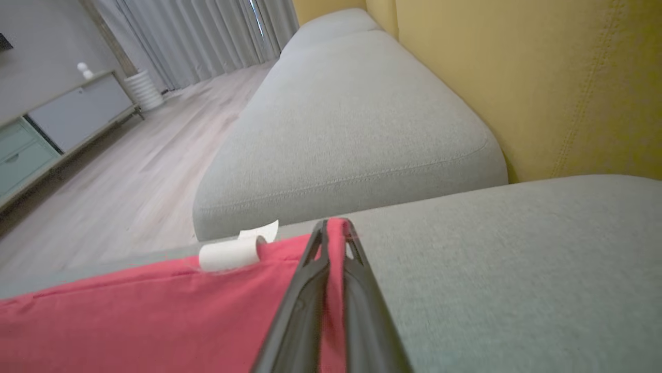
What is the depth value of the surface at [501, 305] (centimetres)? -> It's about 17 cm away.
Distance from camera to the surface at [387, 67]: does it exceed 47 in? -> nope
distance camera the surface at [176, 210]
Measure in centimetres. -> Roughly 110 cm from the viewpoint.
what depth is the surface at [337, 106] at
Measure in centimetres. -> The camera is 52 cm from the surface at [337, 106].
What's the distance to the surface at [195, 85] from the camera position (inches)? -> Depth: 124 in.
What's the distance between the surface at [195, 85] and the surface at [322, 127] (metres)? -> Looks like 3.45 m.
